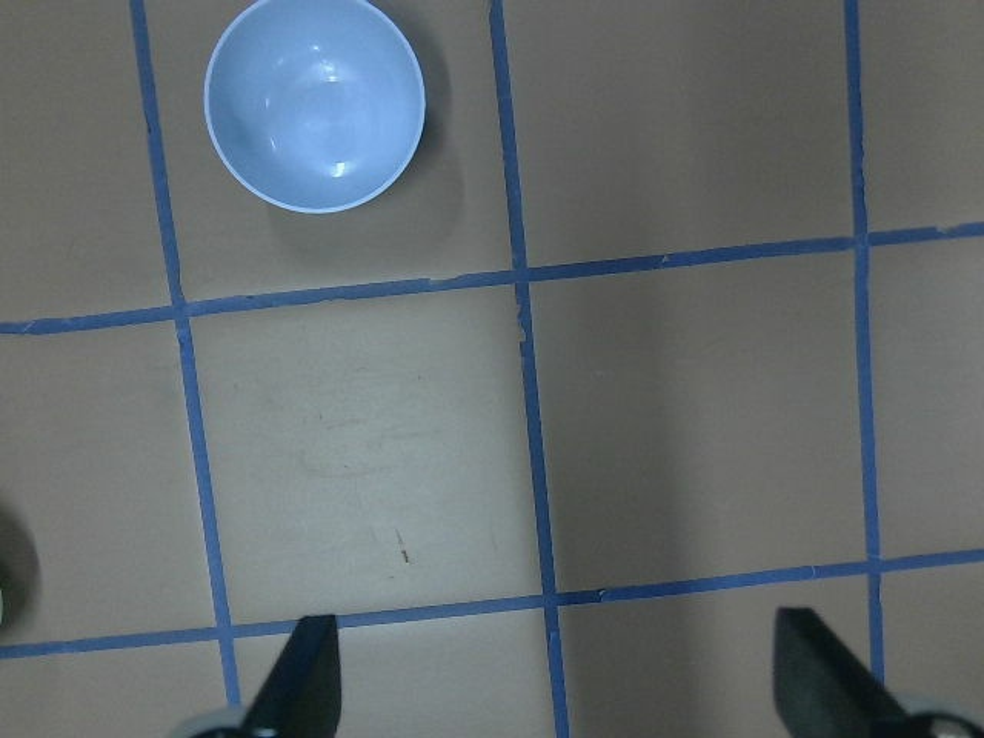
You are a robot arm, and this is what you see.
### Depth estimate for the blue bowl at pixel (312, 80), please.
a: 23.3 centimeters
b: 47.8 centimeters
b

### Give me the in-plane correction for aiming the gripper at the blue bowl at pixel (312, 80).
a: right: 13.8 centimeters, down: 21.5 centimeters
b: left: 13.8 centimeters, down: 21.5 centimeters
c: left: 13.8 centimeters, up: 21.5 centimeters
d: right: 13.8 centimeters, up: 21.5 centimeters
c

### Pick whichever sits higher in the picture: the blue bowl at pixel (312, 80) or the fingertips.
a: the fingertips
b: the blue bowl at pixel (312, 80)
b

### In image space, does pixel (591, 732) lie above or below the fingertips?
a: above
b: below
b

